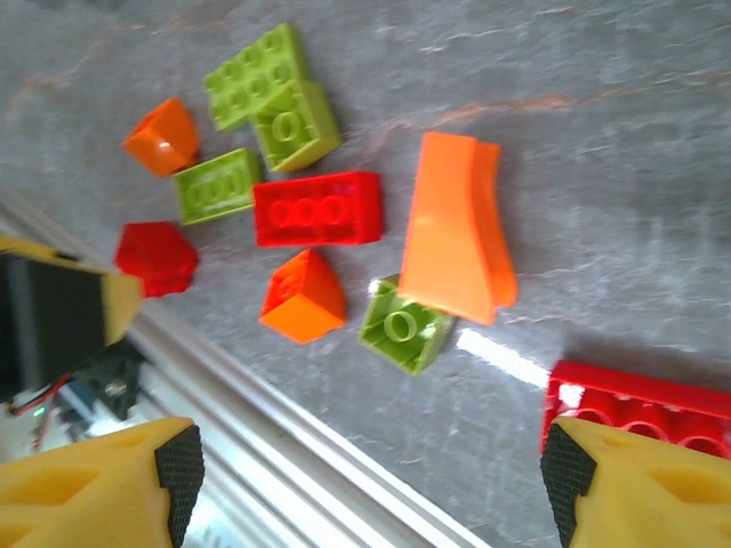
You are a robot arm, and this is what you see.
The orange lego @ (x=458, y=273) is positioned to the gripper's right.
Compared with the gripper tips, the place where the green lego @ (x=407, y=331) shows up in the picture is higher.
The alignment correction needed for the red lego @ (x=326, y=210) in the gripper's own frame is 2.0 cm left and 0.8 cm up.
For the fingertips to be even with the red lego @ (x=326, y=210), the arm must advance 12.6 cm.
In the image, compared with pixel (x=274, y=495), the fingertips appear higher.
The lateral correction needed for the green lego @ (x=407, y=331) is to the right.
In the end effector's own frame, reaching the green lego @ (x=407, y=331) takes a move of 1.5 cm right, 3.5 cm down and 9.2 cm forward.
